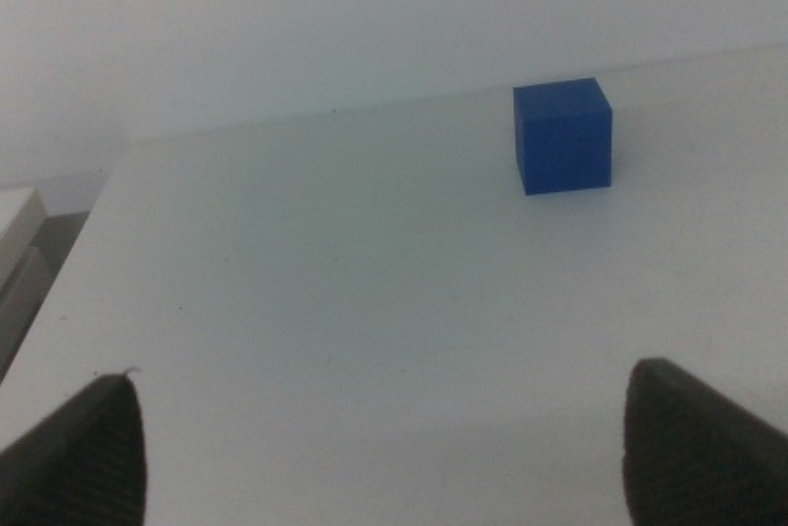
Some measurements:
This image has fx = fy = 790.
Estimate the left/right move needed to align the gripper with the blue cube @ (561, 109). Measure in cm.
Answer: Looks like 11.1 cm right.
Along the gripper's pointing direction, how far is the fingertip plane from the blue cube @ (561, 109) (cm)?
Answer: It's 33.9 cm.
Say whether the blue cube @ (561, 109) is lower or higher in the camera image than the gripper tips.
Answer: In the camera image, the blue cube @ (561, 109) appears higher than the gripper tips.
